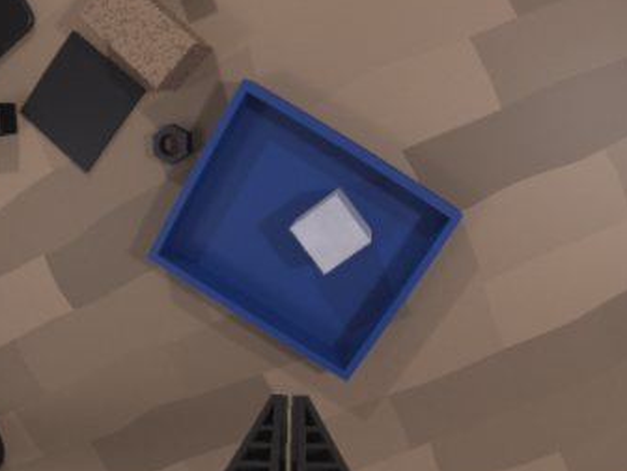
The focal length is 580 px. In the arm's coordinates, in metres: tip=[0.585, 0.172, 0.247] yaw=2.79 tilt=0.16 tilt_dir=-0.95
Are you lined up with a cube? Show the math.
Cube: at (331, 230)
Spot straight below the gripper: (340, 236)
Gap right in the image ≈ -0.006 m
Gap up in the image ≈ 0.004 m
Image right, in the arm's axes = (cos(yaw), sin(yaw)) = (cos(2.79), sin(2.79)) = (-0.939, 0.344)
Image up, in the arm's axes = (-sin(yaw), cos(yaw)) = (-0.344, -0.939)
Move = gap right × image right + gap up × image up = -0.006 × (-0.939, 0.344) + 0.004 × (-0.344, -0.939) = (0.004, -0.006) m
Target = tip + move = (0.585, 0.172) + (0.004, -0.006) = (0.589, 0.166) m
Distance to move = √(0.004² + (-0.006)²) = 0.007 m
Lined up (within 0.02 m)? 0.007 < 0.02, so yes
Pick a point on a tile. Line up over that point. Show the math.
Tile: at (81, 101)
Spot straight below the gripper: (340, 236)
Gap right in the image ≈ -0.201 m
Gap up in the image ≈ 0.089 m
Image right, in the arm's axes = (cos(yaw), sin(yaw)) = (cos(2.79), sin(2.79)) = (-0.939, 0.344)
Image up, in the arm's axes = (-sin(yaw), cos(yaw)) = (-0.344, -0.939)
Move = gap right × image right + gap up × image up = -0.201 × (-0.939, 0.344) + 0.089 × (-0.344, -0.939) = (0.158, -0.153) m
Target = tip + move = (0.585, 0.172) + (0.158, -0.153) = (0.743, 0.019) m
Distance to move = √(0.158² + (-0.153)²) = 0.220 m
Already lined up (within 0.02 m)? 0.220 ≥ 0.02, so no
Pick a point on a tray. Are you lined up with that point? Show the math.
Tray: at (258, 249)
Spot straight below the gripper: (340, 236)
Gap right in the image ≈ -0.061 m
Gap up in the image ≈ -0.020 m
Image right, in the arm's axes = (cos(yaw), sin(yaw)) = (cos(2.79), sin(2.79)) = (-0.939, 0.344)
Image up, in the arm's axes = (-sin(yaw), cos(yaw)) = (-0.344, -0.939)
Move = gap right × image right + gap up × image up = -0.061 × (-0.939, 0.344) + (-0.020) × (-0.344, -0.939) = (0.064, -0.002) m
Target = tip + move = (0.585, 0.172) + (0.064, -0.002) = (0.649, 0.170) m
Distance to move = √(0.064² + (-0.002)²) = 0.064 m
Lined up (within 0.02 m)? 0.064 ≥ 0.02, so no
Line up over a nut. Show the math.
Nut: at (165, 152)
Spot straight below the gripper: (340, 236)
Gap right in the image ≈ -0.130 m
Gap up in the image ≈ 0.049 m
Image right, in the arm's axes = (cos(yaw), sin(yaw)) = (cos(2.79), sin(2.79)) = (-0.939, 0.344)
Image up, in the arm's axes = (-sin(yaw), cos(yaw)) = (-0.344, -0.939)
Move = gap right × image right + gap up × image up = -0.130 × (-0.939, 0.344) + 0.049 × (-0.344, -0.939) = (0.105, -0.091) m
Target = tip + move = (0.585, 0.172) + (0.105, -0.091) = (0.690, 0.081) m
Distance to move = √(0.105² + (-0.091)²) = 0.139 m
Already lined up (within 0.02 m)? 0.139 ≥ 0.02, so no
